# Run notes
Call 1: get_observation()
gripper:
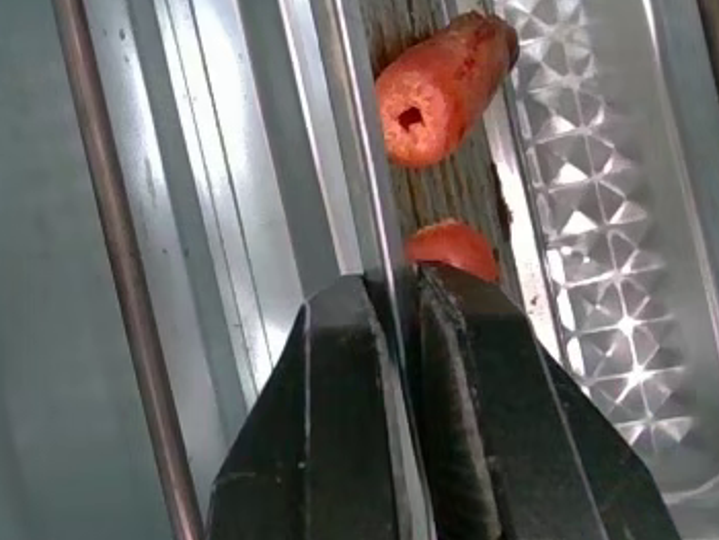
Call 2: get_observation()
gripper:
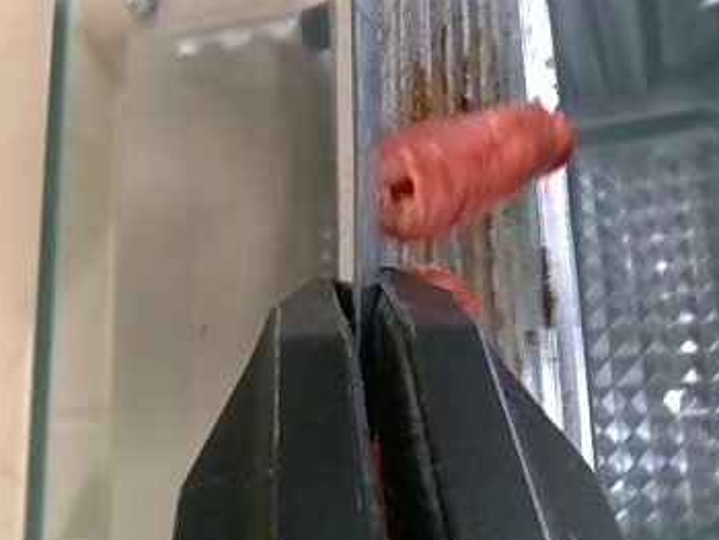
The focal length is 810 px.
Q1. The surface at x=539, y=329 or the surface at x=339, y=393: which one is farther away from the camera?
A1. the surface at x=539, y=329

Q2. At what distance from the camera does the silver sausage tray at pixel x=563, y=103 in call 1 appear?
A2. 29.4 cm

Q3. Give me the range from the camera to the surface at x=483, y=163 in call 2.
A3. 13.4 cm

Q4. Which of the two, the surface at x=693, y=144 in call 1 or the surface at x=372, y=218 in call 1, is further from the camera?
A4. the surface at x=693, y=144 in call 1

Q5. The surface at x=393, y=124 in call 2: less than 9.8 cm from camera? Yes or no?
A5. no

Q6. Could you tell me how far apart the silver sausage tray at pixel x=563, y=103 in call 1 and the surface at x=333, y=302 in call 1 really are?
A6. 23.3 cm

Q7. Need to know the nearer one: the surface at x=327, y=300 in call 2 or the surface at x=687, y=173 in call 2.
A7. the surface at x=327, y=300 in call 2

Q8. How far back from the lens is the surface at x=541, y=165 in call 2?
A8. 16.4 cm

